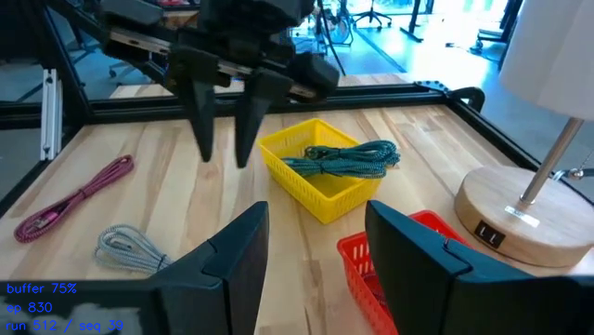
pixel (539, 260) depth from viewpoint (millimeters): 312
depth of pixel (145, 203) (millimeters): 398
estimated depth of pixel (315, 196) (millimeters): 342
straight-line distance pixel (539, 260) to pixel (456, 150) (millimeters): 219
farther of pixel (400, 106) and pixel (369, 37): pixel (369, 37)
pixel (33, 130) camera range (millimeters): 550
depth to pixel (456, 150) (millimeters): 493
